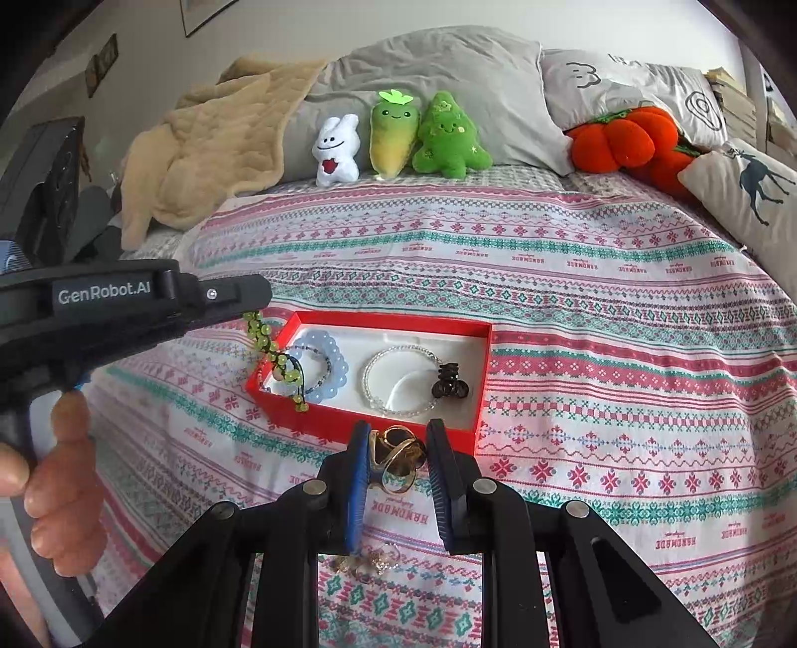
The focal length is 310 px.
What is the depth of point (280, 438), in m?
0.243
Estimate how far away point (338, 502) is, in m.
0.074
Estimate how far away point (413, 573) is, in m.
0.158
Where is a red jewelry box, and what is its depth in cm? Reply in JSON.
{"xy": [325, 421], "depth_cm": 21.2}
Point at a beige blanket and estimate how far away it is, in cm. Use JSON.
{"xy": [217, 147], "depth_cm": 68.2}
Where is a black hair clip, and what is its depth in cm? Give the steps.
Location: (449, 386)
Edge pixels: (450, 362), (450, 396)
Span in the image = 396 - 362 = 34 px
Actual span ≈ 2.2 cm
Depth = focal length × actual span / span in the image = 310 × 2.2 / 34 = 20.1 cm
